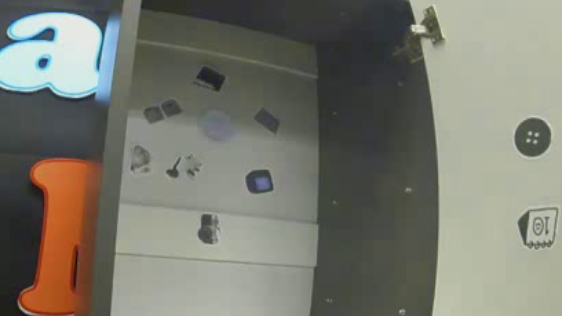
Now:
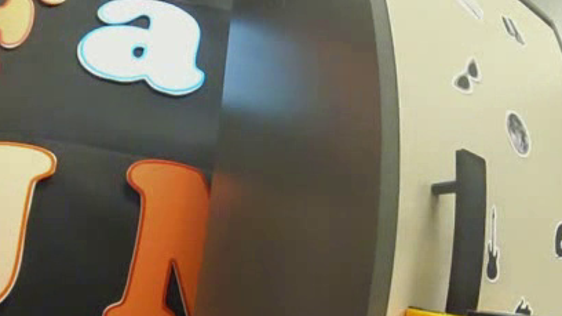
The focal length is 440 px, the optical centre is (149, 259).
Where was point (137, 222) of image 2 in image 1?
[42, 215]
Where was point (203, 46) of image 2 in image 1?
[104, 49]
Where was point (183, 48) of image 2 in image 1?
[85, 54]
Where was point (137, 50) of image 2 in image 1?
[42, 61]
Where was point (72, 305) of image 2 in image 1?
out of view
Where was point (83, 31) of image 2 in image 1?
out of view
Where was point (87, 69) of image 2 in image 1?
out of view
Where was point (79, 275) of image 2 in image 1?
out of view
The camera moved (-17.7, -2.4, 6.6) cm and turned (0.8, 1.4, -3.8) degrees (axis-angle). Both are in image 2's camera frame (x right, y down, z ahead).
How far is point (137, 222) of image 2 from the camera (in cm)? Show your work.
Match in image 1: (42, 215)
Lens distortion: too large to triangulate
Depth ≈ 66.8 cm
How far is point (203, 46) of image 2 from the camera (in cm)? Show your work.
Match in image 1: (104, 49)
Lens distortion: too large to triangulate
Depth ≈ 73.3 cm
